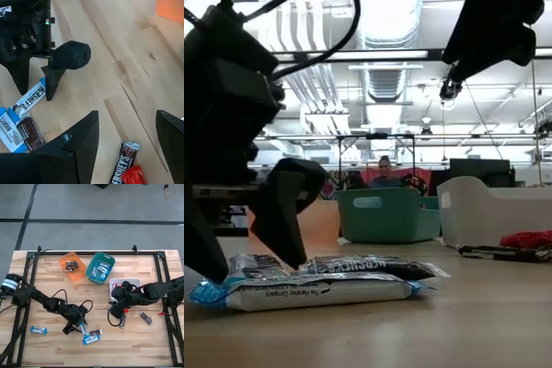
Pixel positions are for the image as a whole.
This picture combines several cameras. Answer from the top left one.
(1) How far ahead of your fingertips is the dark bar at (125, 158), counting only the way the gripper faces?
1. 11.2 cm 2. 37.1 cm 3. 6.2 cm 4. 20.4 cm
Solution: 1
